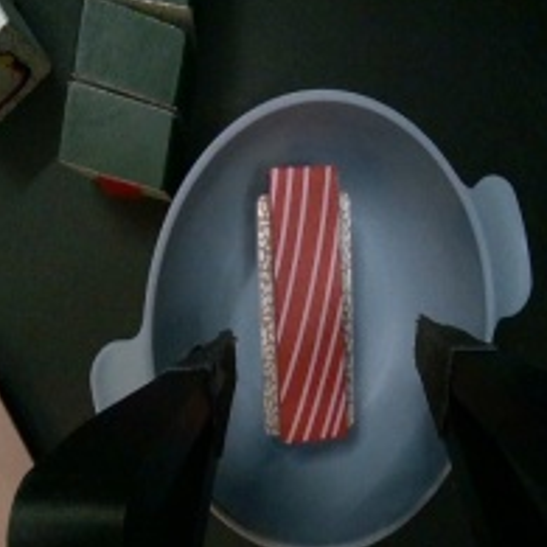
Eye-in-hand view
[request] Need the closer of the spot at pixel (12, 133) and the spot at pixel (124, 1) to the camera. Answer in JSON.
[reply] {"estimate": "spot at pixel (124, 1)"}
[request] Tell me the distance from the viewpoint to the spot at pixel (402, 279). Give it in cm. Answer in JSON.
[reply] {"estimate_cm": 18.9}
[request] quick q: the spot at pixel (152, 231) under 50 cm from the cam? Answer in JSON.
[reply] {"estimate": true}
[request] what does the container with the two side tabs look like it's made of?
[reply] Smooth plastic or silicone
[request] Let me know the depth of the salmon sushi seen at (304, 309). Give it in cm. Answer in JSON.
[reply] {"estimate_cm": 17.8}
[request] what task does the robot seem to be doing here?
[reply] It seems to be picking up or placing a toy sushi piece in a bowl.
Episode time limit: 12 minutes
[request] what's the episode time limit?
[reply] 12 minutes
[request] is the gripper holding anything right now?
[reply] No, the jaws are open and not gripping anything.
